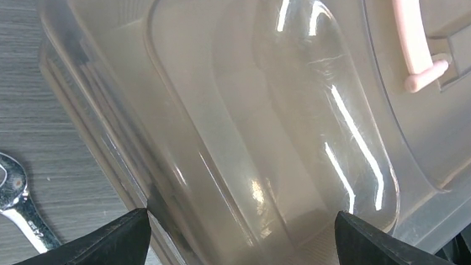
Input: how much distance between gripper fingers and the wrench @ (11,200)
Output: 0.232 metres
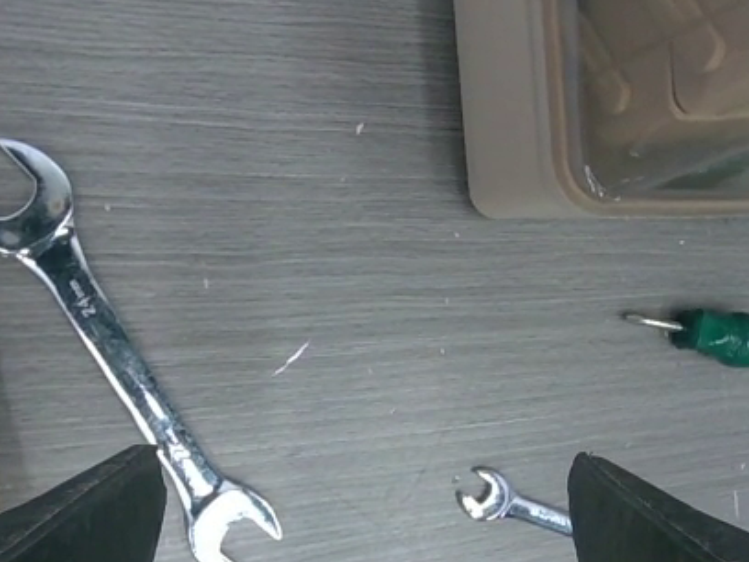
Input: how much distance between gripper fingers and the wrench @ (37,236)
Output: 0.234 metres
